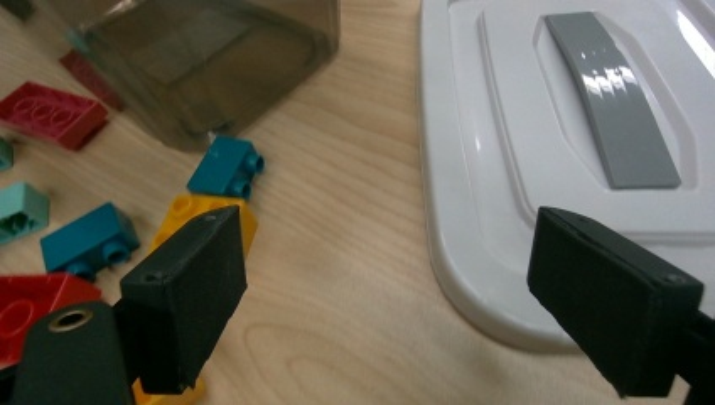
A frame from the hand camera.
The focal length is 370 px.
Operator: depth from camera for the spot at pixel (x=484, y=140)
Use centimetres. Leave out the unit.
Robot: 17
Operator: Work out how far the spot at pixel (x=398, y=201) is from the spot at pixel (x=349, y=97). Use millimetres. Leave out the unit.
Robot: 75
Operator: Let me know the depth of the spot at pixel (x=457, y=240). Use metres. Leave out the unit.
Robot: 0.14
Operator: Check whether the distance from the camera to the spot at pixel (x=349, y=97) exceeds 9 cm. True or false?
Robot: True.
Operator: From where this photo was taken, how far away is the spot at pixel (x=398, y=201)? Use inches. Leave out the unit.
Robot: 7
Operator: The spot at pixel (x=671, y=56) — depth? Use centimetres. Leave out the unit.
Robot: 19
